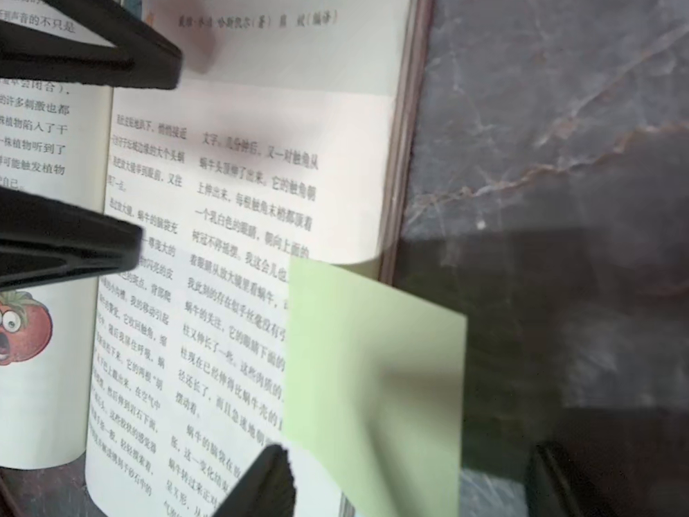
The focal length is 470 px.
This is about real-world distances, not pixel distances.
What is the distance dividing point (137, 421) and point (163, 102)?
0.130 meters

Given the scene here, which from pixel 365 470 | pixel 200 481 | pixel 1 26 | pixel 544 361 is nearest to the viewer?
pixel 544 361

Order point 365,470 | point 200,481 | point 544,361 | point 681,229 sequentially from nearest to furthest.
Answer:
point 681,229
point 544,361
point 365,470
point 200,481

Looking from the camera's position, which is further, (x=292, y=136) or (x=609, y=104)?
(x=292, y=136)

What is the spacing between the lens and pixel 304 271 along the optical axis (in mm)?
141

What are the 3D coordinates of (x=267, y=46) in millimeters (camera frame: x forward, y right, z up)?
(146, -24, 63)

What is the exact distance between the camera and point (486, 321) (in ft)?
0.350

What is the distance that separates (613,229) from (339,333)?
0.074 metres

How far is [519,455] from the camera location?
104 millimetres

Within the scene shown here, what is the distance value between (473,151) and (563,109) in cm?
2.2

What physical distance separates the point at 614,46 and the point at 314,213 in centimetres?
8.7

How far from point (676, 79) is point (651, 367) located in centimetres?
5.0

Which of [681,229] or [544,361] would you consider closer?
[681,229]

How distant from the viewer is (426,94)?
0.366ft

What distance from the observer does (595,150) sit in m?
0.086

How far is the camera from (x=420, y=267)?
11.8cm

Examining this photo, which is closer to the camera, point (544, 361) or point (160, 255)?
point (544, 361)

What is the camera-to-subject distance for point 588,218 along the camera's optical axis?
8.8 cm

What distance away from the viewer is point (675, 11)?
0.243ft

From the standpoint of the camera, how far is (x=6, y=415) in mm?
257

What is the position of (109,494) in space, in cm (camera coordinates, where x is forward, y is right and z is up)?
(25.5, -11.0, -10.4)

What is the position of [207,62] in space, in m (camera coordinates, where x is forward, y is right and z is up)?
(0.171, -0.049, 0.067)

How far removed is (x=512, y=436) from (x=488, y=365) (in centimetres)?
1.5
